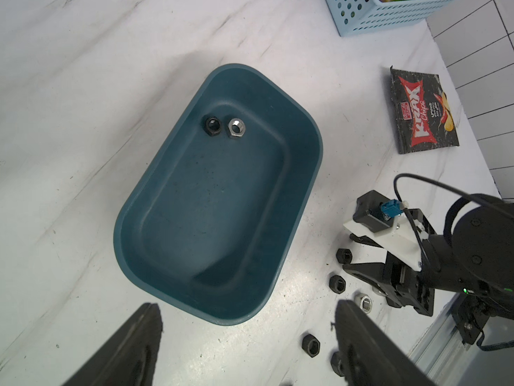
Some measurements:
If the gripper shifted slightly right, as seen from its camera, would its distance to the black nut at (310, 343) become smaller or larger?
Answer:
Smaller
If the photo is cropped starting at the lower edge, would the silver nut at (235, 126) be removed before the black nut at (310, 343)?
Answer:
No
